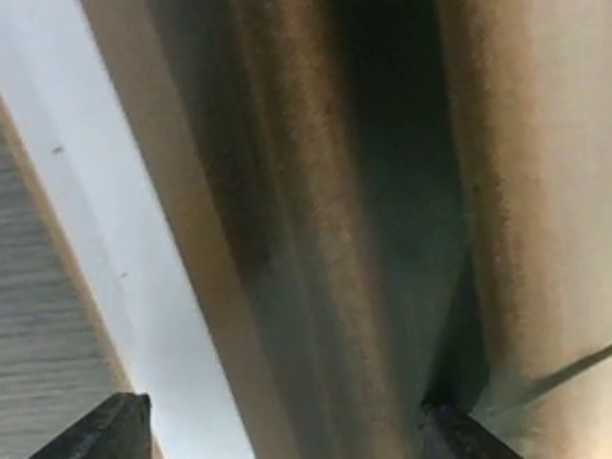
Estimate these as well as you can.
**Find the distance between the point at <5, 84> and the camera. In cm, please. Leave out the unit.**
12.7

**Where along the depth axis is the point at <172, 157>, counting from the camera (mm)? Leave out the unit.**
127

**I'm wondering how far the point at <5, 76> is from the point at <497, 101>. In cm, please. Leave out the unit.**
6.5

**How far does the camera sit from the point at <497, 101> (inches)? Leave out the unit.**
4.4

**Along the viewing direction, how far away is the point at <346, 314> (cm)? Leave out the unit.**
13.7

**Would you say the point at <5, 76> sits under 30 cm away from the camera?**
yes

